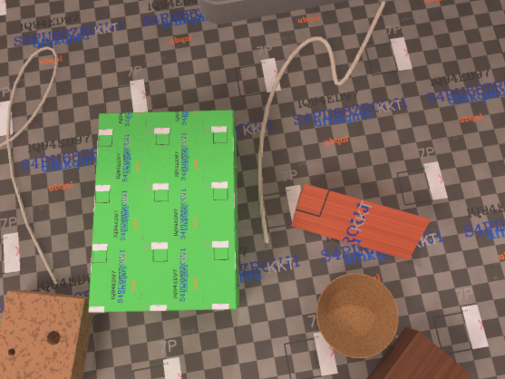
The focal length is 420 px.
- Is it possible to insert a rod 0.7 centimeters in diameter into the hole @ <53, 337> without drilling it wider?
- yes
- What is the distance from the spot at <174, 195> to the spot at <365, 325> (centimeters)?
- approximately 24.6 centimeters
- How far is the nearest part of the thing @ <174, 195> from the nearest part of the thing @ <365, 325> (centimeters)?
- approximately 8.0 centimeters
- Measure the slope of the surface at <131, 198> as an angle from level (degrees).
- approximately 0°
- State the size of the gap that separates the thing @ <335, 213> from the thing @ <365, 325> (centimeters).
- approximately 4.2 centimeters
